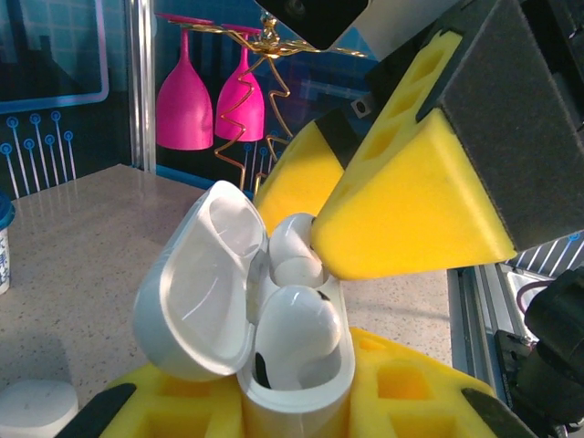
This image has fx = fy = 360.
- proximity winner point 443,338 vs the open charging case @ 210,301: the open charging case @ 210,301
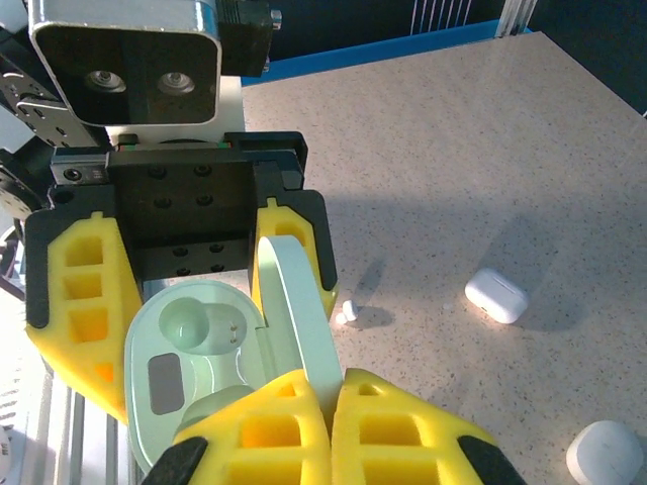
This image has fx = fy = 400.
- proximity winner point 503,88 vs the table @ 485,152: the table @ 485,152
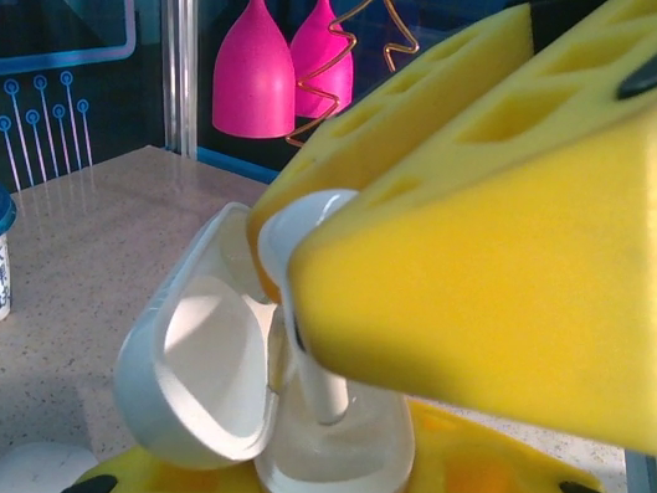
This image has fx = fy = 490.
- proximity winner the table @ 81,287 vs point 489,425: point 489,425
